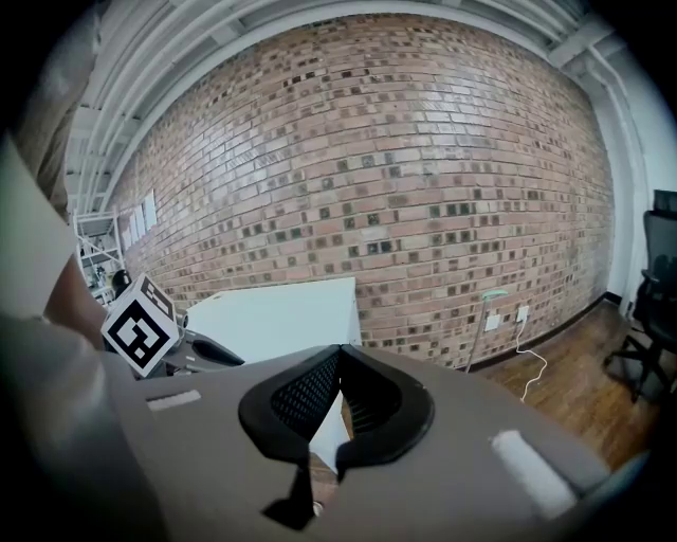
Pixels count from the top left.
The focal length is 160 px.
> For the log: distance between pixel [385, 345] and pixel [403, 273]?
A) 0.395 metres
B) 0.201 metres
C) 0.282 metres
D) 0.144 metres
A) 0.395 metres
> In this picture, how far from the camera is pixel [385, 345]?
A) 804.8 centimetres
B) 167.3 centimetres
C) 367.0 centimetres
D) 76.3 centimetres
D) 76.3 centimetres
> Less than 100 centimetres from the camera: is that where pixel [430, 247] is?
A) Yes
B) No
A) Yes
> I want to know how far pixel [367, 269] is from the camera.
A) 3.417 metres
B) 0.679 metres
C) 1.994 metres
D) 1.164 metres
B) 0.679 metres
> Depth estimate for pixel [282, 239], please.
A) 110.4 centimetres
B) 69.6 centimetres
B) 69.6 centimetres
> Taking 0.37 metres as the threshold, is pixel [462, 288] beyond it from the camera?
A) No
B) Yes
B) Yes
